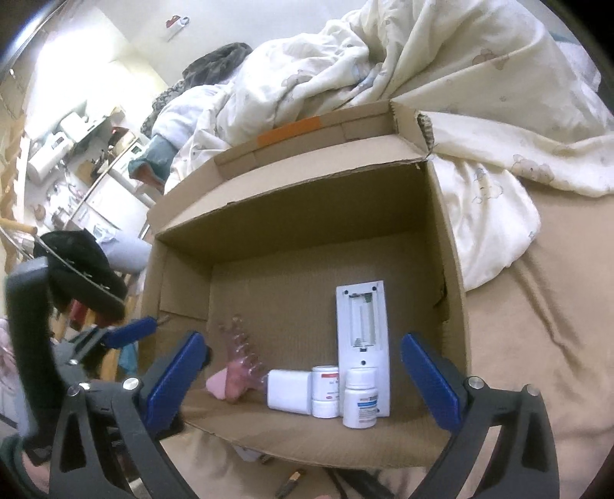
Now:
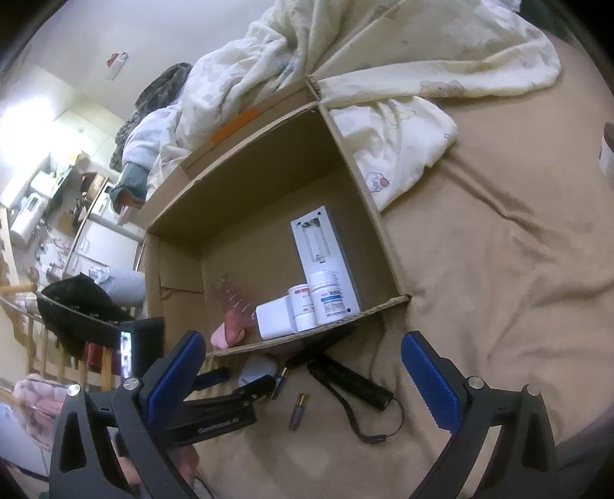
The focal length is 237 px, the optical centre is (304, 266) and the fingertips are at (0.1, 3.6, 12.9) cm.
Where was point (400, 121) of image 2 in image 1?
[488, 198]
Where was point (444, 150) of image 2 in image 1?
[525, 250]
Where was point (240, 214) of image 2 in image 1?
[273, 249]
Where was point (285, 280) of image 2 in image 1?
[310, 349]
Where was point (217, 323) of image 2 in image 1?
[217, 366]
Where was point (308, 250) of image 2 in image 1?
[349, 330]
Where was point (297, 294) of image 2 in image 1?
[324, 378]
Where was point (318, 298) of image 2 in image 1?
[353, 400]
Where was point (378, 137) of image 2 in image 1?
[458, 207]
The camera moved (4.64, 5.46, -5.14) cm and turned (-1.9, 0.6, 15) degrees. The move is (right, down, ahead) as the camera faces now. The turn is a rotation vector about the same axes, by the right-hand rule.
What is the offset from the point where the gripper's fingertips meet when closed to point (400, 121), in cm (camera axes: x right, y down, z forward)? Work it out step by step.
Match in image 1: (488, 198)
Lens distortion: too large to triangulate
Depth ≈ 23.6 cm
Right of the camera ≈ 11.8 cm
Down from the camera ≈ -17.9 cm
From the fingertips = (right, down, depth) − fingertips = (11.8, -17.9, 23.6) − (0.1, 3.6, 12.9) = (11.7, -21.5, 10.7) cm
If I closed now, would that point be between the fingertips? no
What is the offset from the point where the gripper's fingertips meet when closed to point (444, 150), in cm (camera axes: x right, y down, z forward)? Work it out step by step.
Match in image 1: (525, 250)
Lens distortion: too large to triangulate
Depth ≈ 20.8 cm
Right of the camera ≈ 15.7 cm
Down from the camera ≈ -13.0 cm
From the fingertips = (right, down, depth) − fingertips = (15.7, -13.0, 20.8) − (0.1, 3.6, 12.9) = (15.6, -16.6, 7.9) cm
If I closed now, would that point be between the fingertips? no
